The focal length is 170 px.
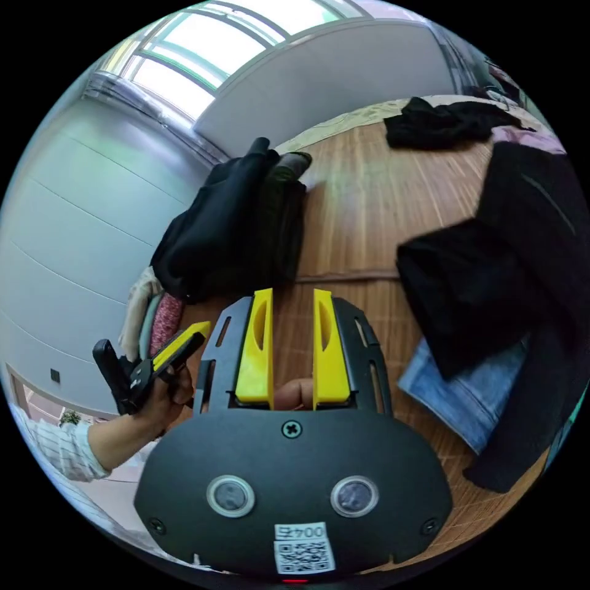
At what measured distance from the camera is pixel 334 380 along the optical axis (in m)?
0.07

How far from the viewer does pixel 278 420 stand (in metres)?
0.05

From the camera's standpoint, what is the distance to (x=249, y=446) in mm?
40

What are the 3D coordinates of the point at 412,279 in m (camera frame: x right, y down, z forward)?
(0.150, -0.026, 0.189)

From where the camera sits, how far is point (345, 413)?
0.159ft

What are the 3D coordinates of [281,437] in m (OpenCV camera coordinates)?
(-0.004, 0.042, 0.042)

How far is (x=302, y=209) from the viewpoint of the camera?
403 mm

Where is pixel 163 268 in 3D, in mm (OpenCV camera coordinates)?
(-331, -78, 353)

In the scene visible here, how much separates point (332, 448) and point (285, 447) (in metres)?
0.01

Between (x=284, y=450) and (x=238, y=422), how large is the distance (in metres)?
0.02

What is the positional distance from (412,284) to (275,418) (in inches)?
8.50

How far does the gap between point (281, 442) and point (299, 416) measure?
0.01 meters

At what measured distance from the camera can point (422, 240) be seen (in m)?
0.19

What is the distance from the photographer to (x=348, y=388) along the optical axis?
0.06 meters

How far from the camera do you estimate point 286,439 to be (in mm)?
42

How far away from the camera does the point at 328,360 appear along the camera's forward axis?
73mm
